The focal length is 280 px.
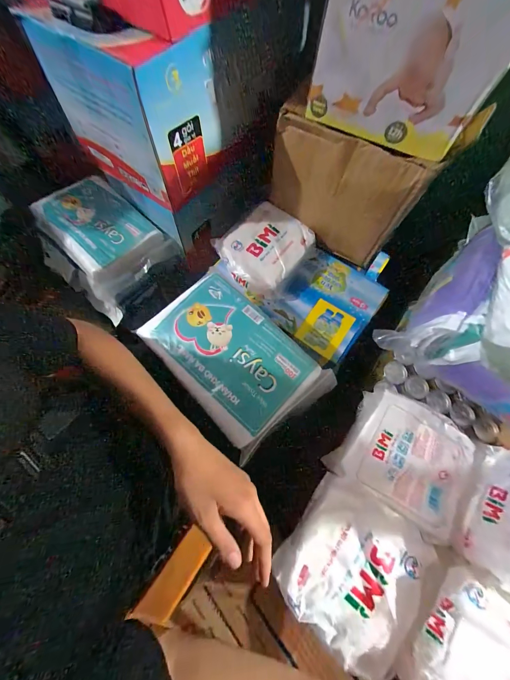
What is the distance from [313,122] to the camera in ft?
1.599

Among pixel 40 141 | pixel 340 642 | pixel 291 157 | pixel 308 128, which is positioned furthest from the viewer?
pixel 40 141

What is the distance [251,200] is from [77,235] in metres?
0.426

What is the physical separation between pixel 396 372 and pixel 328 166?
0.465 m

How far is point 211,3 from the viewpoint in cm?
39.3

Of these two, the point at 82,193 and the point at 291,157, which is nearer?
the point at 291,157

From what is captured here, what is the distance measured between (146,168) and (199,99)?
15.4 centimetres

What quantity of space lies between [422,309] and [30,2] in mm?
851

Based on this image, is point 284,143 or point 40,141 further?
point 40,141

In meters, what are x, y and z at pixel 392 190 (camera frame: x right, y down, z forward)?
(0.244, -0.268, 0.496)

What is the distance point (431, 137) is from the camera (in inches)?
17.20

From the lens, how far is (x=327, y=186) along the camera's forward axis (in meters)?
0.564

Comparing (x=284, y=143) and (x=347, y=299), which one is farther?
(x=347, y=299)

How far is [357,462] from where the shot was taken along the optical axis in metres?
0.468

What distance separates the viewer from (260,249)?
0.649 meters

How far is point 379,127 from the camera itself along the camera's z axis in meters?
0.449

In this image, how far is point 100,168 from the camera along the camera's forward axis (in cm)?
66.4

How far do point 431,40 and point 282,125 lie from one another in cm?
23.9

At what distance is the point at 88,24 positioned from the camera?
16.00 inches

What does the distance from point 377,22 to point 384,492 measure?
0.657 meters

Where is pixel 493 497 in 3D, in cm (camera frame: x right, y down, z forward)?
(33.9, 22.3, 41.3)

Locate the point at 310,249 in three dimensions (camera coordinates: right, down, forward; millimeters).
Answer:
(137, -225, 688)

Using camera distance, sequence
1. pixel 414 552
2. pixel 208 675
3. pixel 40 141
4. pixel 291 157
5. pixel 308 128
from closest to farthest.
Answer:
pixel 208 675 < pixel 414 552 < pixel 308 128 < pixel 291 157 < pixel 40 141
